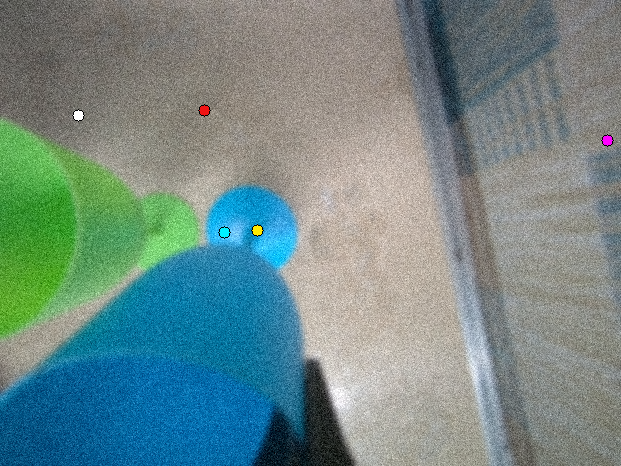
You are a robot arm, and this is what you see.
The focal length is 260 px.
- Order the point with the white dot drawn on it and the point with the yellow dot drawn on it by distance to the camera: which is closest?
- The point with the yellow dot drawn on it
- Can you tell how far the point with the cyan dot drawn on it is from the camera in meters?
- 0.211m
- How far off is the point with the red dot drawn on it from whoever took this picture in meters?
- 0.268m
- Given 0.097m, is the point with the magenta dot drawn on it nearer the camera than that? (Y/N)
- N
